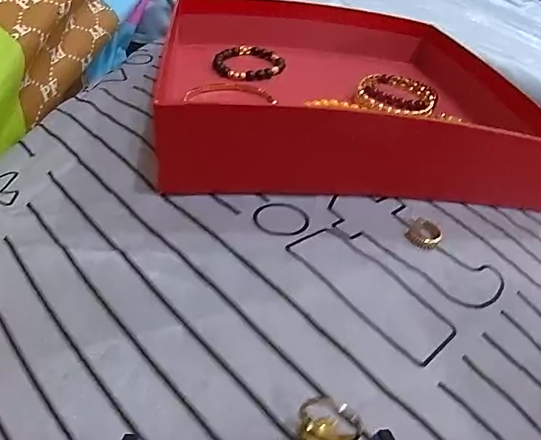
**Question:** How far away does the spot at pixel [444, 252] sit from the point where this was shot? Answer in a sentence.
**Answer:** The spot at pixel [444, 252] sits about 0.21 metres away.

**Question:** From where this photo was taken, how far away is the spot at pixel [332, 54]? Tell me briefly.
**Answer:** Roughly 0.41 metres.

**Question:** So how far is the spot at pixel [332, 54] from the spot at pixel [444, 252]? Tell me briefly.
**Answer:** Straight line: 0.26 metres.

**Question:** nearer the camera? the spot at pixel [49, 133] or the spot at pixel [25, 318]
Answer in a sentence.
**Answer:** I'd say the spot at pixel [25, 318].

